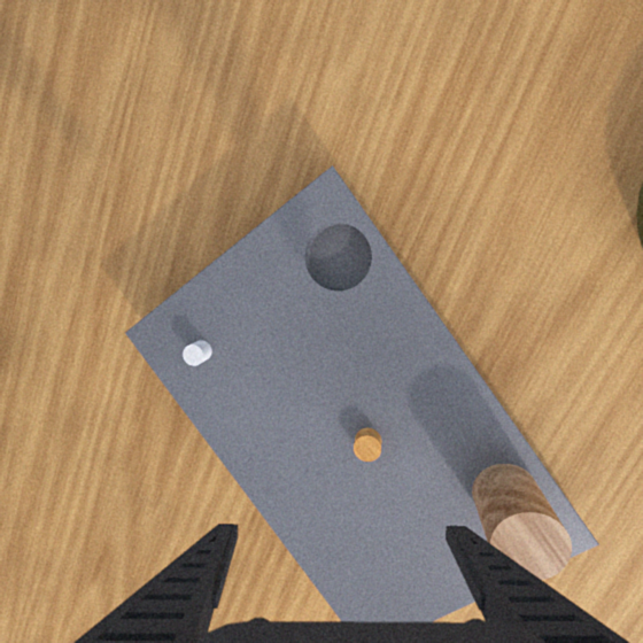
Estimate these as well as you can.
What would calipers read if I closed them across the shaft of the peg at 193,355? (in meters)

0.009 m

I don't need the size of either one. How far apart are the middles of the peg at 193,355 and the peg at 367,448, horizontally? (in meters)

0.086 m

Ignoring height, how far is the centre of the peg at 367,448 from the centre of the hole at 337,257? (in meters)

0.082 m

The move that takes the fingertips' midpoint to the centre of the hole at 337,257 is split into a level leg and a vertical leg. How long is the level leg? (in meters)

0.079 m

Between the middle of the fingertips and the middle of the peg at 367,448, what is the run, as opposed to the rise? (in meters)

0.005 m

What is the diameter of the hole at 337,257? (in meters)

0.028 m

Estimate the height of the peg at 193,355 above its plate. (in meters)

0.009 m

